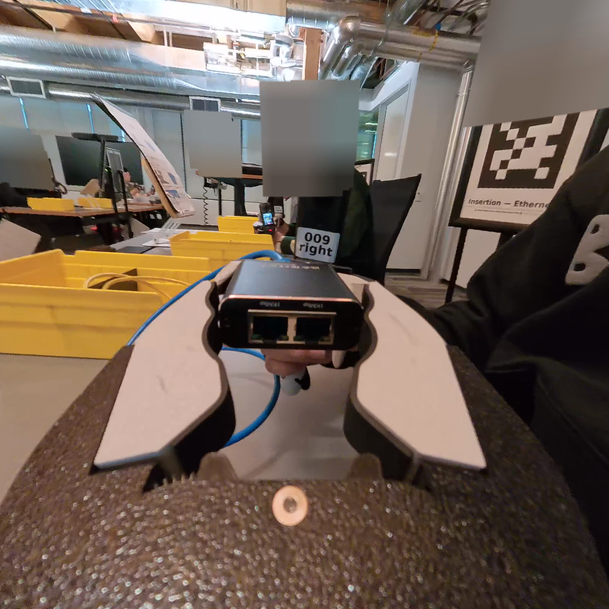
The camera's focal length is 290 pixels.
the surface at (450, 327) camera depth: 14in
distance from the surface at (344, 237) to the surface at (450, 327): 27in
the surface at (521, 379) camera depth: 10in
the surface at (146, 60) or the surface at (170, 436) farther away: The surface at (146, 60)
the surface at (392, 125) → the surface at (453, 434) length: 200in
